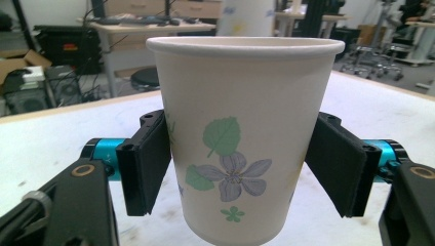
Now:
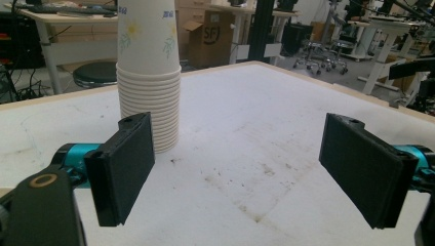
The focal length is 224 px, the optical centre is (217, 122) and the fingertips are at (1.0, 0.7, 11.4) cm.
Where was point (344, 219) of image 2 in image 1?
out of view
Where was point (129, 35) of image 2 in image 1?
[234, 33]
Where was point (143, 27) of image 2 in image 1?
[247, 26]
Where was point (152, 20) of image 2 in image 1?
[256, 20]
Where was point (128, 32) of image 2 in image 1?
[233, 31]
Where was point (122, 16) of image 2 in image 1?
[229, 17]
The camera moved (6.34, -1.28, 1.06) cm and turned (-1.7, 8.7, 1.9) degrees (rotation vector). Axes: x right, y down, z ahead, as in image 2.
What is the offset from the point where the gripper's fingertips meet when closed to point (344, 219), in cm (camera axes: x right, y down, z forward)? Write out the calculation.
Same point in image 1: out of view, so can't triangulate
Estimated depth ≈ 22.1 cm
Right of the camera ≈ 12.7 cm
Down from the camera ≈ 9.7 cm
From the fingertips = (right, down, depth) - fingertips = (12.7, 9.7, 22.1) - (1.0, 0.7, 11.4) = (11.7, 9.0, 10.7) cm
Between the fingers? no
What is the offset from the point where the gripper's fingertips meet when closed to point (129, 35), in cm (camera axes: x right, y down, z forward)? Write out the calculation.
Same point in image 1: (234, 33)
Lens distortion: small
Without the rotation = (234, 33) rotated by (1.7, -8.7, -1.9) degrees = (197, 25)
Parallax in x = 197 - 129 = 68 px
Pixels from centre = 197 - 217 = -20 px
Depth = (focal length * move right - pixels from centre * move ahead) / parallax = (224 * 6.34 - (-20) * 1.06) / 68 = (1420.16 - (-21.2)) / 68 = 1441.36 / 68 = 21.2 cm
Right of the camera ≈ -8.4 cm
Down from the camera ≈ -8.4 cm
From the fingertips = (right, down, depth) - fingertips = (-8.4, -8.4, 21.2) - (1.0, 0.7, 11.4) = (-9.4, -9.1, 9.8) cm
Between the fingers? no
